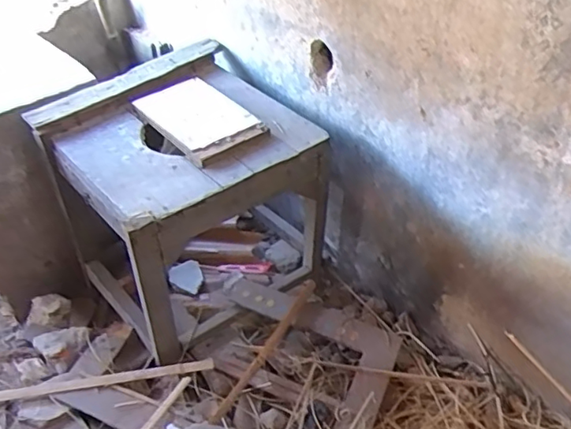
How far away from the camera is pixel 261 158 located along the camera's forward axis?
103.5cm

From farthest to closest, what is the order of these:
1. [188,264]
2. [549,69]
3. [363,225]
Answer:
[188,264]
[363,225]
[549,69]

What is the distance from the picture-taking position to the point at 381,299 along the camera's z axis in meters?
1.292

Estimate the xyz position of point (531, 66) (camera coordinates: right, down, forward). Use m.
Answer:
(0.327, -0.197, 0.772)

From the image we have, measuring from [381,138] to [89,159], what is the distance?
538 millimetres

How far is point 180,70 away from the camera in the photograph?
1.218m

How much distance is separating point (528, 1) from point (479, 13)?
0.068m

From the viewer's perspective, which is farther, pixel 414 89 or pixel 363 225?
pixel 363 225

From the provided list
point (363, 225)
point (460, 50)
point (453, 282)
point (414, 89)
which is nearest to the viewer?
point (460, 50)

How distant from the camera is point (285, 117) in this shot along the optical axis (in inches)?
45.50

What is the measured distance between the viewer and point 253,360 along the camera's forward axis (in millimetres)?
1143

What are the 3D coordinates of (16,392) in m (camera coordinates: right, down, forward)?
(-0.526, 0.349, 1.138)

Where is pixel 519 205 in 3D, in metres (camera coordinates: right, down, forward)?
(0.363, -0.014, 0.901)

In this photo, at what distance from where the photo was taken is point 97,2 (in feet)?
4.372

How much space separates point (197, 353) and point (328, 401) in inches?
11.45

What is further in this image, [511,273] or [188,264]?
[188,264]

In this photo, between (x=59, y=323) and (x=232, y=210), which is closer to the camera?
(x=232, y=210)

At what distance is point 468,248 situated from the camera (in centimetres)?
103.1

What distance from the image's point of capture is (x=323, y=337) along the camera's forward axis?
122.9cm

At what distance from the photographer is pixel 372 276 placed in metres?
1.287

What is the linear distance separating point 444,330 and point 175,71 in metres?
0.769

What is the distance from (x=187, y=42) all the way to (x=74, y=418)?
3.142 ft

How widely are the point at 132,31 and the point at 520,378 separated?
1.195m
